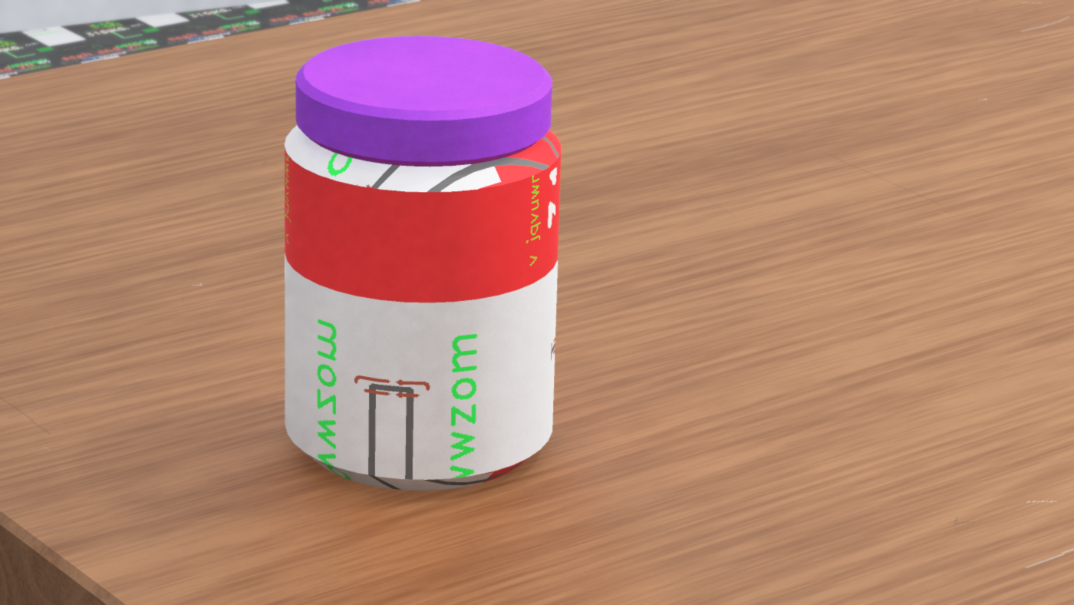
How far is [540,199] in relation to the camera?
2.725 feet

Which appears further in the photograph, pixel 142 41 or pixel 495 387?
pixel 142 41

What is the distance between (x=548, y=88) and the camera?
0.833m

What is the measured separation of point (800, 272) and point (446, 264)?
21.3 cm

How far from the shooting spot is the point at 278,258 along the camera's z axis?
1.003 metres

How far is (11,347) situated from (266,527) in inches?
5.57

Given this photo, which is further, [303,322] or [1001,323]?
[1001,323]

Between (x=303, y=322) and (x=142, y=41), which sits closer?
(x=303, y=322)

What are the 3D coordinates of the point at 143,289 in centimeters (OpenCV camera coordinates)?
(-11.9, -0.4, 97.6)

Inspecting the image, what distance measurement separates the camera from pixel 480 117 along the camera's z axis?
811 mm

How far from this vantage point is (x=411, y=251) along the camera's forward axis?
0.817m

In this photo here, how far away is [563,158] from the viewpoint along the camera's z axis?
1098 millimetres

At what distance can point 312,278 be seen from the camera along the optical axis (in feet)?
2.735

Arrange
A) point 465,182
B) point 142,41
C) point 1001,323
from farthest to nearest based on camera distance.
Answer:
1. point 142,41
2. point 1001,323
3. point 465,182

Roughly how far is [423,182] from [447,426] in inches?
2.65

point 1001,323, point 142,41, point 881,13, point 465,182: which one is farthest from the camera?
point 142,41

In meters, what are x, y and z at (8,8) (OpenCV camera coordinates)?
(-0.673, -0.374, 4.092)

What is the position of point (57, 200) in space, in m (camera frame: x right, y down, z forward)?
(-0.156, -0.033, 1.046)

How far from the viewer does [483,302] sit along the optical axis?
0.827 meters

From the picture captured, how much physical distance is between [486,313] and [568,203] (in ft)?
0.761

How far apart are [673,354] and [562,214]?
4.70 inches

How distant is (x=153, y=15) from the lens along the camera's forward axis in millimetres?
4187

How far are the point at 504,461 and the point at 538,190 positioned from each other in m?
0.074
